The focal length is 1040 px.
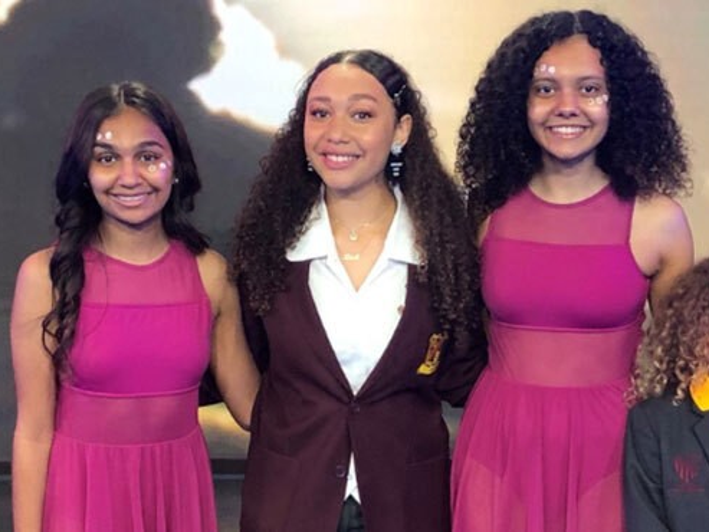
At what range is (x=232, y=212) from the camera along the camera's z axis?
3743mm

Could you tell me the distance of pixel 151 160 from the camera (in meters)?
1.87

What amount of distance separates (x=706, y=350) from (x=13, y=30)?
2.92m

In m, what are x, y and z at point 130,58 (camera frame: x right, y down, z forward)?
(-0.79, -0.73, 3.72)

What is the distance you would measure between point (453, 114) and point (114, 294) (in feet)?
6.73

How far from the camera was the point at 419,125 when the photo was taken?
1924mm

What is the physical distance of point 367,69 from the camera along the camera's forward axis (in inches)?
72.5

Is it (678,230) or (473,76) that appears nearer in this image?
(678,230)

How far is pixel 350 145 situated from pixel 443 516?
0.69 m

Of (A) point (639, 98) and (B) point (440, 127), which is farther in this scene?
(B) point (440, 127)

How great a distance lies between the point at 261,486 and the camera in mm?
1840

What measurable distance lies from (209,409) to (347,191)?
2180 mm

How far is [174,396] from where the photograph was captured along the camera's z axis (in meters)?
1.85

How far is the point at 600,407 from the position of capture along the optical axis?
70.7 inches

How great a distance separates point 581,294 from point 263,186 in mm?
620

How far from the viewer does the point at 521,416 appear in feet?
5.94

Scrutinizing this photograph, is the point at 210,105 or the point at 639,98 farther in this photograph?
the point at 210,105

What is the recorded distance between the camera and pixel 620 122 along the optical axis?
1908 mm

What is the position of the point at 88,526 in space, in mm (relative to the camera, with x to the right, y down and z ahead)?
(-454, 447, 1812)

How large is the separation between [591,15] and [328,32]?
185 cm

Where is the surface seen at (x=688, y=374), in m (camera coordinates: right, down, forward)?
(0.57, 0.19, 1.74)
